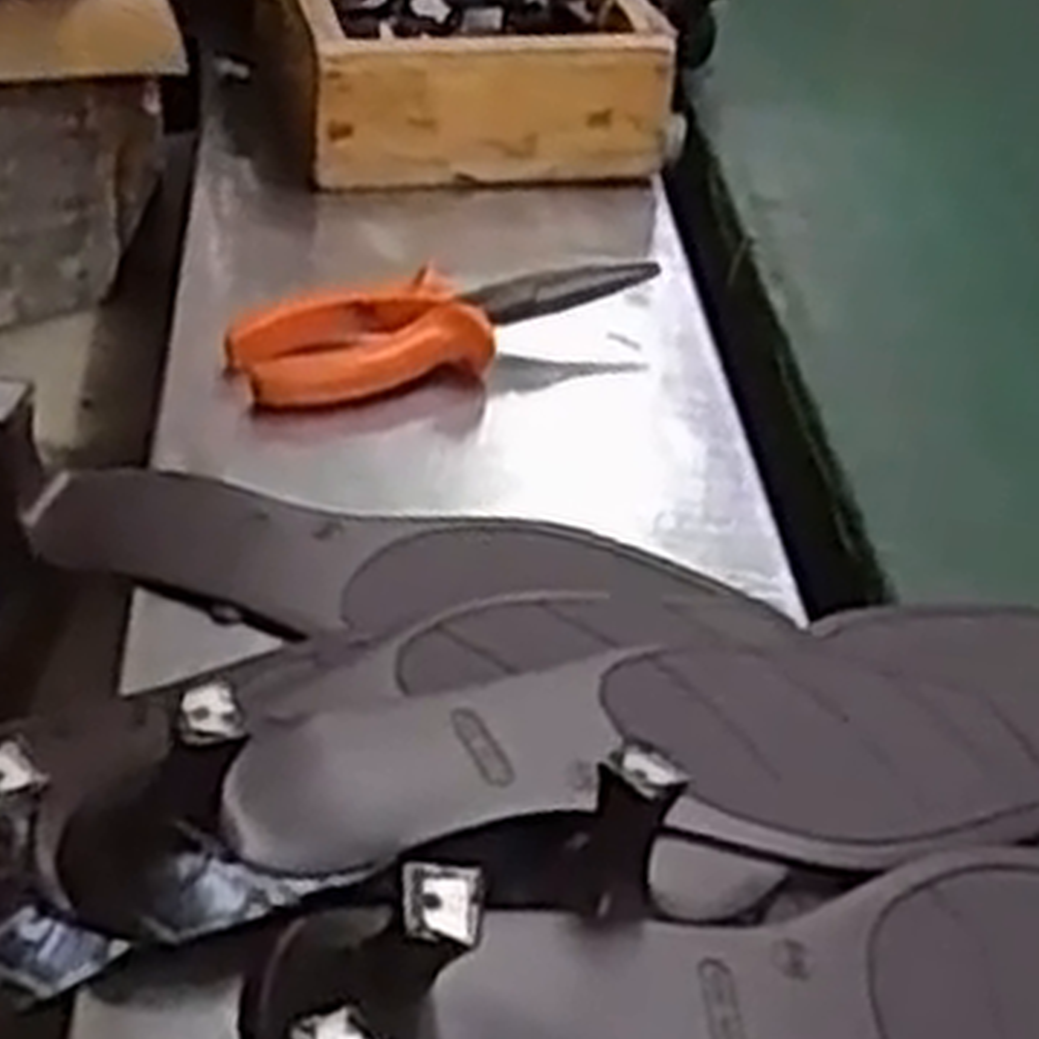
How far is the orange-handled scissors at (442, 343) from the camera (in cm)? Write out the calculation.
Edge pixels: (224, 361), (657, 277)
Actual size across the line of sight ≈ 15.6 cm
Size in pixels = √((657 − 224)² + (361 − 277)²) = 441 px
Focal length ≈ 2010 px
Depth = focal length × actual size ÷ size in pixels = 2010 × 15.6 ÷ 441 = 71.1 cm
